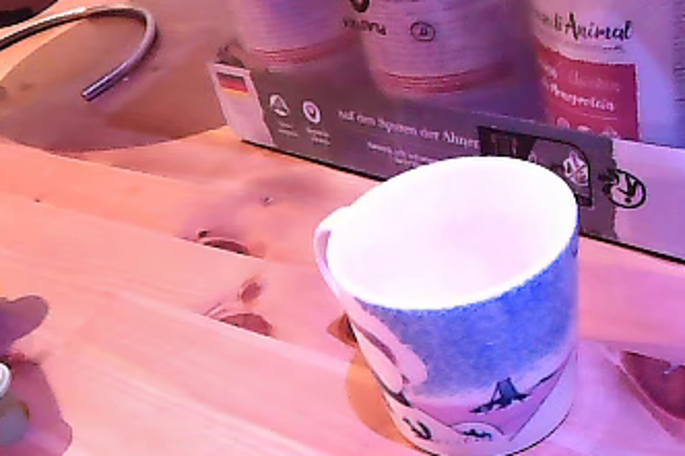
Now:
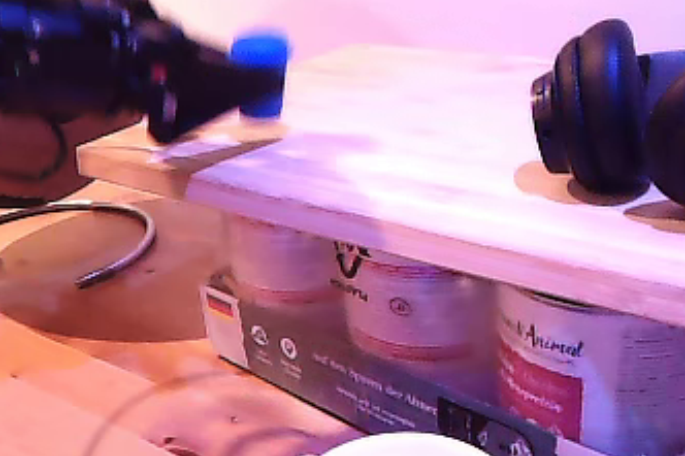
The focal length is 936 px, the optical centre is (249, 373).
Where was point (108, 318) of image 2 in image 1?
[122, 125]
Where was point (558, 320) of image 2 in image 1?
[599, 1]
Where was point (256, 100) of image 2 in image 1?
out of view
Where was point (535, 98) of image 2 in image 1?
out of view
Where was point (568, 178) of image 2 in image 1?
out of view
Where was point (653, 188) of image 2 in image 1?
out of view
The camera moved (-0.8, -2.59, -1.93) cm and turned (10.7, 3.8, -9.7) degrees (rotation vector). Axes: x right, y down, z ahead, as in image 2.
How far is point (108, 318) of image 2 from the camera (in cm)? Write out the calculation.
In image 1: (122, 125)
Lens distortion: small
With the camera's turn undone = (122, 125) rotated by (-10.7, -3.8, 9.7) degrees = (92, 281)
Shift in y = 281 − 318 = -37 px
Pixels from centre = 281 − 373 = -92 px
Depth = (focal length × move down − pixels from centre × move ahead) / shift = (936 × (-2.59) − (-92) × (-1.93)) / (-37) = (-2424.24 − 177.56) / (-37) = -2601.8 / (-37) = 70.3 cm
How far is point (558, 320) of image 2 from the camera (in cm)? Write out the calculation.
In image 1: (599, 1)
Lens distortion: small
With the camera's turn undone = (599, 1) rotated by (-10.7, -3.8, 9.7) degrees = (554, 250)
Shift in y = 250 − 320 = -70 px
Pixels from centre = 250 − 373 = -123 px
Depth = (focal length × move down − pixels from centre × move ahead) / shift = (936 × (-2.59) − (-123) × (-1.93)) / (-70) = (-2424.24 − 237.39) / (-70) = -2661.63 / (-70) = 38.0 cm
